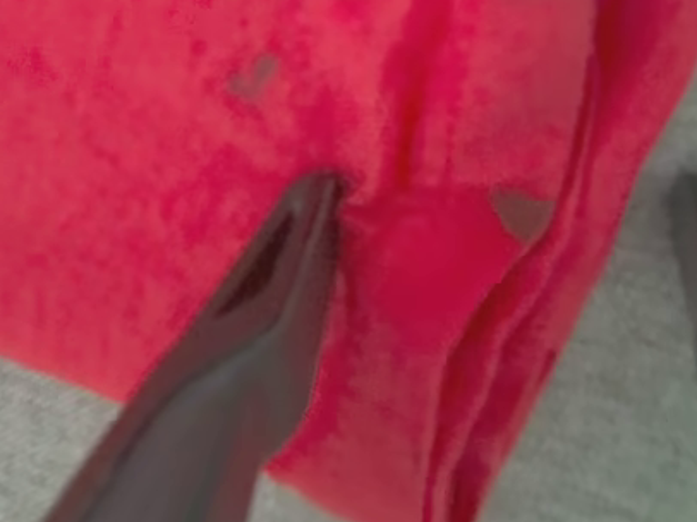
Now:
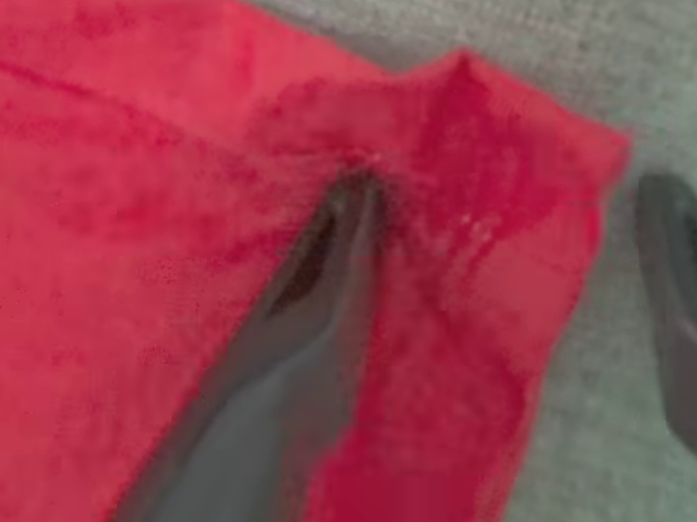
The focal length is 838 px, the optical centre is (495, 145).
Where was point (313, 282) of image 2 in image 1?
on the gripper
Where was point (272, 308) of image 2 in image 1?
on the gripper
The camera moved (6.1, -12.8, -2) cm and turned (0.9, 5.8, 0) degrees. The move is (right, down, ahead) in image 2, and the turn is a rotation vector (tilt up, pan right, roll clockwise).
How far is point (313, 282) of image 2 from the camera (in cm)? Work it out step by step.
Same point in image 1: it moves with the camera, so can't triangulate
Estimated depth ≈ 8.4 cm
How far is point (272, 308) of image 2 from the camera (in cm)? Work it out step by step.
Same point in image 1: it moves with the camera, so can't triangulate
Estimated depth ≈ 8.1 cm
